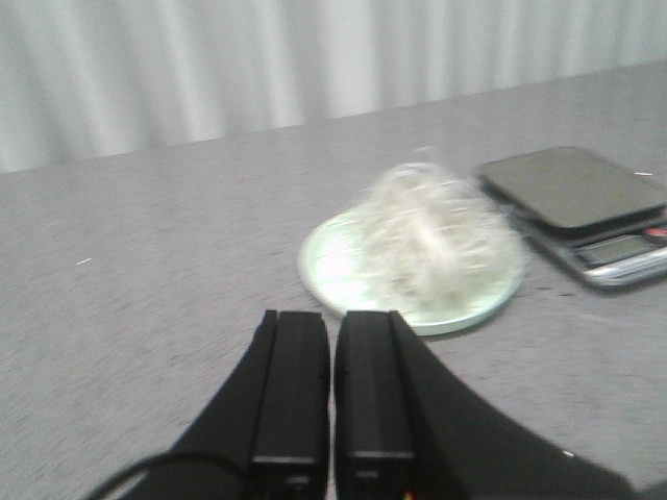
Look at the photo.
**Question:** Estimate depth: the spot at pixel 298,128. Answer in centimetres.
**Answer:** 80.2

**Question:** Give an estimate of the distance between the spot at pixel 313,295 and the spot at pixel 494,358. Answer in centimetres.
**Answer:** 15.6

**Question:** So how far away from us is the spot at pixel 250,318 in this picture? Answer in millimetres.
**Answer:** 420

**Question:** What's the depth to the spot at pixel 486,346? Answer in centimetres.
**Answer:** 37.4

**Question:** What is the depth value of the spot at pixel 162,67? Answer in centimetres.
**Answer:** 72.8

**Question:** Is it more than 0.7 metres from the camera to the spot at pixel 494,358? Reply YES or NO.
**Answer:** NO

